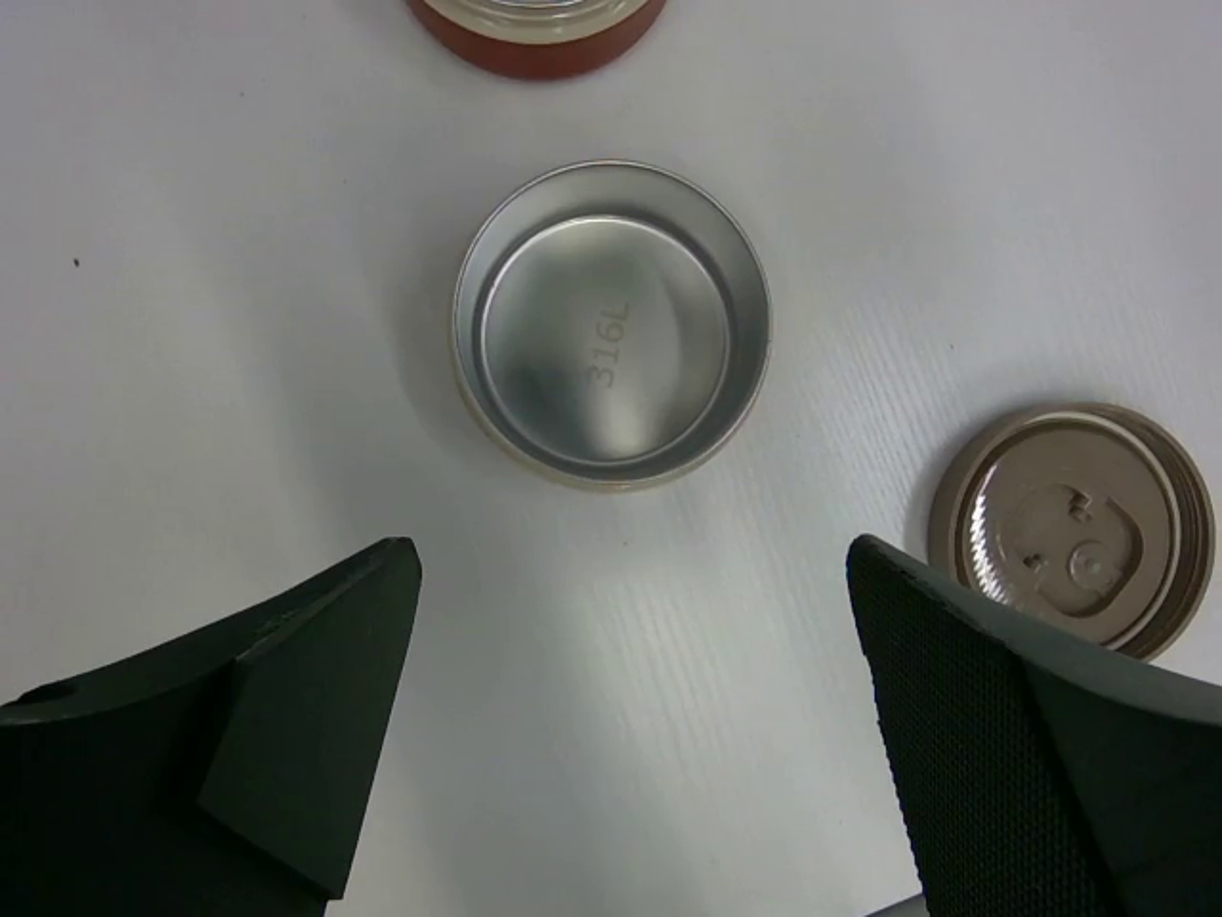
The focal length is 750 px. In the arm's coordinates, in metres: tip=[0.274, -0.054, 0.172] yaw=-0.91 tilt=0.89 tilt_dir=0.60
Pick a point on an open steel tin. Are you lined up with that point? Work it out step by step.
Open steel tin: at (611, 325)
Going straight down, the gripper lands at: (601, 514)
Gap right in the image ≈ 0.003 m
Gap up in the image ≈ 0.076 m
Image right, in the arm's axes = (cos(yaw), sin(yaw)) = (cos(-0.91), sin(-0.91)) = (0.614, -0.790)
Image up, in the arm's axes = (-sin(yaw), cos(yaw)) = (0.790, 0.614)
Move = gap right * image right + gap up * image up = 0.003 * (0.614, -0.790) + 0.076 * (0.790, 0.614) = (0.062, 0.044) m
New position = tip + move = (0.274, -0.054) + (0.062, 0.044) = (0.336, -0.010) m
Length of the move = sqrt(0.062^2 + 0.044^2) = 0.076 m
Lined up (within 0.02 m)? 0.076 >= 0.02, so no
